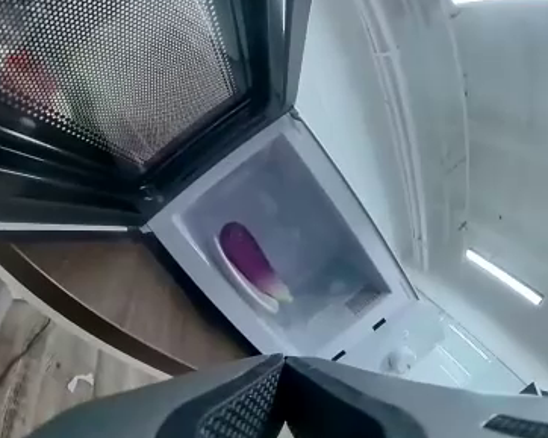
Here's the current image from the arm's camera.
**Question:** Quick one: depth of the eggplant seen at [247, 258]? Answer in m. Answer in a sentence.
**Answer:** The eggplant seen at [247, 258] sits about 0.32 meters away.

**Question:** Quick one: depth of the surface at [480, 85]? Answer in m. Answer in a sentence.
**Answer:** The surface at [480, 85] sits about 1.61 meters away.

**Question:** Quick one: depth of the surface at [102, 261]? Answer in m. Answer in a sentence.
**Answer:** The surface at [102, 261] sits about 0.18 meters away.

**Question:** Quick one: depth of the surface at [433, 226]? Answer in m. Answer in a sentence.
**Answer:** The surface at [433, 226] sits about 3.07 meters away.

